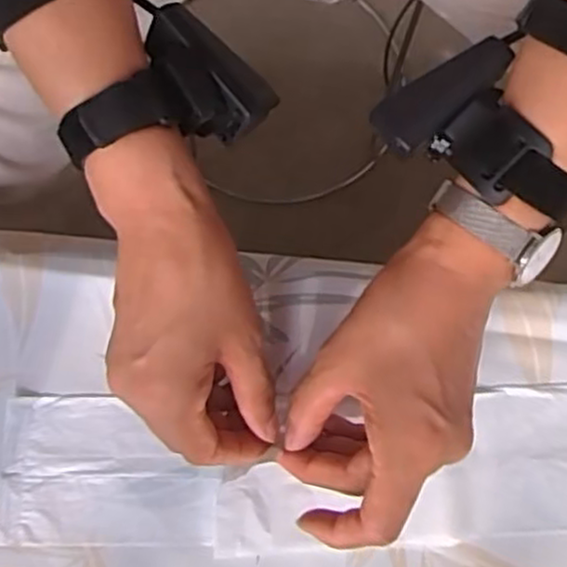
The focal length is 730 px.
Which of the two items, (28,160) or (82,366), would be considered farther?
(28,160)

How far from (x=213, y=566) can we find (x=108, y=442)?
88mm

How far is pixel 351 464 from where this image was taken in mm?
357

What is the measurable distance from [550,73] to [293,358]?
0.678ft

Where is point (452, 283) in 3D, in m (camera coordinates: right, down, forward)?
(0.074, 0.000, 0.324)

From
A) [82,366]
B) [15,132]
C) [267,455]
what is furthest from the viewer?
[15,132]

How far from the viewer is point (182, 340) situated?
12.94 inches

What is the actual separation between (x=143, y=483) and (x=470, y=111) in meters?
0.261

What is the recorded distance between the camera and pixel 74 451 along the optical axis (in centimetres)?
41.3

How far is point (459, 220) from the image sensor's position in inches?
12.69

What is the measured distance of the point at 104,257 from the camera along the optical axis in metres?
0.441

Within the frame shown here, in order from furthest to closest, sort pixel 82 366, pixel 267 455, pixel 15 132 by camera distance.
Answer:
pixel 15 132, pixel 82 366, pixel 267 455

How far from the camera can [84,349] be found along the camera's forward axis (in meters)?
0.428

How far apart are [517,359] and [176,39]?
0.260m

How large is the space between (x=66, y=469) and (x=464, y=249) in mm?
248

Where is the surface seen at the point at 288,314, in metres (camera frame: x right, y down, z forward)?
(0.003, 0.018, 0.428)

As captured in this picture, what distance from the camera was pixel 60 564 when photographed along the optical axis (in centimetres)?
40.2

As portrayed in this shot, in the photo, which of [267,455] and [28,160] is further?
[28,160]

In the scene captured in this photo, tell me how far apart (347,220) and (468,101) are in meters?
0.605

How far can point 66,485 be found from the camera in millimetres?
410

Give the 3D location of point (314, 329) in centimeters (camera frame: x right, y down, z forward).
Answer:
(1.8, 2.7, 42.9)

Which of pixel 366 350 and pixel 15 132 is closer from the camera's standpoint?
pixel 366 350

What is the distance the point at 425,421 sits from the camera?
313 mm
